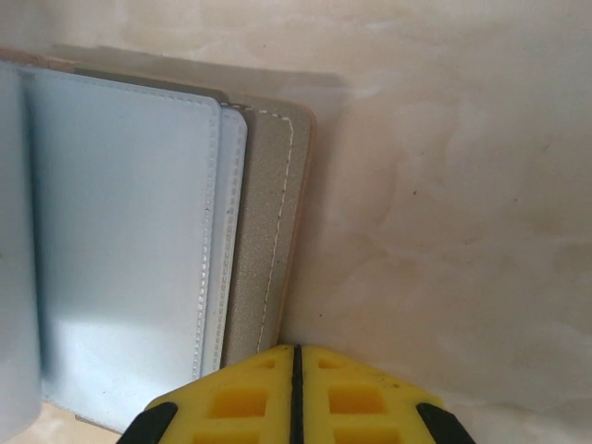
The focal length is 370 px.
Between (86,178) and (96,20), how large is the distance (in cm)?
3.7

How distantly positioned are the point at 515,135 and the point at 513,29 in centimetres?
1.9

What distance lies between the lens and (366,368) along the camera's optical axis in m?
0.076

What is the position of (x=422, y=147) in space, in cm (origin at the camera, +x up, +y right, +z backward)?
(1.6, 2.6, -7.4)

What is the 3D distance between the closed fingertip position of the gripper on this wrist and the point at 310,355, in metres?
0.013

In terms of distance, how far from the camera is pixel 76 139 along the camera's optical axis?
8.1 cm

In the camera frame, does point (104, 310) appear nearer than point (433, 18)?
No

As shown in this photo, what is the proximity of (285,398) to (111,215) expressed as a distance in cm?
5.5

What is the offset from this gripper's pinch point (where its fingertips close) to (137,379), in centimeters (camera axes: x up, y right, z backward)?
(-0.5, -4.2, -0.1)

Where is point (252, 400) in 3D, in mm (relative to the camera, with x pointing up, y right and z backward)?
(-34, -9, -71)

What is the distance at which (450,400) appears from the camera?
0.085 metres

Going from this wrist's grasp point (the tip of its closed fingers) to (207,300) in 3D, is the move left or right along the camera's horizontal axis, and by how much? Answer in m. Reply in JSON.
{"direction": "left", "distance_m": 0.021}

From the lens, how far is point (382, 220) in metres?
0.079

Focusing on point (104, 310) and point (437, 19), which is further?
point (104, 310)

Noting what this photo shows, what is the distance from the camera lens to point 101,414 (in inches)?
3.99

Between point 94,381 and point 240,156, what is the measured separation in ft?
0.246

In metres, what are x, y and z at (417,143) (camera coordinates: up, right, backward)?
(0.017, 0.025, -0.074)

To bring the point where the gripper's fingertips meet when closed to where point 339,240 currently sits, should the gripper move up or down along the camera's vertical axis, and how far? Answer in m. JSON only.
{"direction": "up", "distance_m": 0.032}

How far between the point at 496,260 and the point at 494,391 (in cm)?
3.1

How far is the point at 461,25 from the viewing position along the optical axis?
0.221 ft

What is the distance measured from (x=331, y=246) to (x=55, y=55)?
0.272ft

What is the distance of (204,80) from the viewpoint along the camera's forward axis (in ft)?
0.268

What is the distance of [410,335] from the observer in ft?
0.274

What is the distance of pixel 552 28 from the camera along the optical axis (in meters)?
0.064
